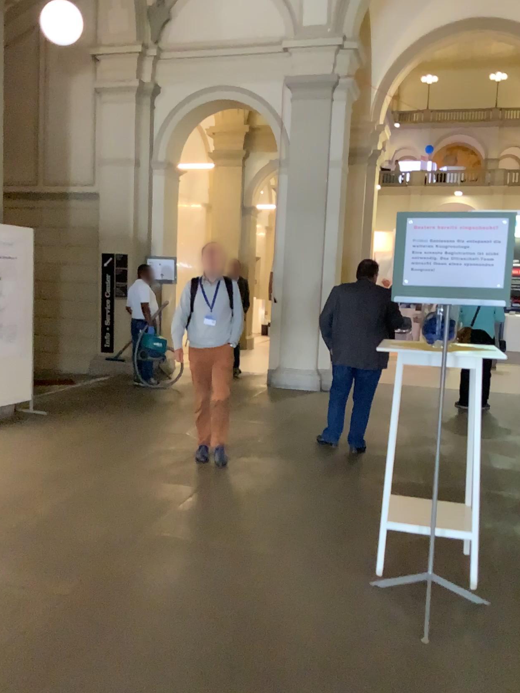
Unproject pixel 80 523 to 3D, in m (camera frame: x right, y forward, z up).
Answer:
(-1.06, 3.90, -1.04)

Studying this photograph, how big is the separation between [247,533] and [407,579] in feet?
3.24

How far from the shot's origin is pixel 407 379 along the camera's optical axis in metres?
3.25

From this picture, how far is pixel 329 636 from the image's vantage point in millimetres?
2785

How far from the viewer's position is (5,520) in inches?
153

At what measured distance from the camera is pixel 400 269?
302 centimetres

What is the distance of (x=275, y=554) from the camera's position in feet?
11.8

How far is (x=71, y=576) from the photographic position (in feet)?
10.5

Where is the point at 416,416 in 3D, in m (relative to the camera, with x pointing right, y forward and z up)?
(0.80, 3.41, -0.36)

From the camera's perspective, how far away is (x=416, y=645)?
2.75 m

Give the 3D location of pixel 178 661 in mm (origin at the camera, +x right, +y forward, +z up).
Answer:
(-314, 2540, -1210)

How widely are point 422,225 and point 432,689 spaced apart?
74.0 inches

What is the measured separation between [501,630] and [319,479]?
2.15 m

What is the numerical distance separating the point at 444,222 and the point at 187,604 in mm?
2052

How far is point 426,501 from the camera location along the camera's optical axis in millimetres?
3702

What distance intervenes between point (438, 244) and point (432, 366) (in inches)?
22.7

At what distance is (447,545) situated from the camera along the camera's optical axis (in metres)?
3.74
